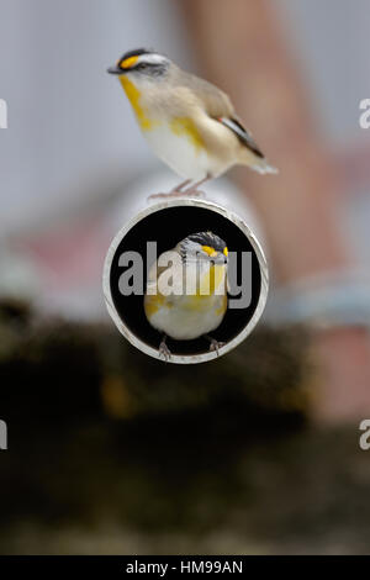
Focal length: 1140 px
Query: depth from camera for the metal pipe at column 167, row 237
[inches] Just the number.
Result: 24.8
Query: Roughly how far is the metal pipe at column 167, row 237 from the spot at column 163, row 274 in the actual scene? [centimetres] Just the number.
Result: 3.7
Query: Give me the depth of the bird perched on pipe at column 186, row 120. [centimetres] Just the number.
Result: 59.7
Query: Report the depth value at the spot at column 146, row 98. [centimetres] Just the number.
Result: 60.1
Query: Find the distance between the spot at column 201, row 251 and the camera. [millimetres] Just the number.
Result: 590
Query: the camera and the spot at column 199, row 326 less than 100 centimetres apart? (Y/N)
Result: Y
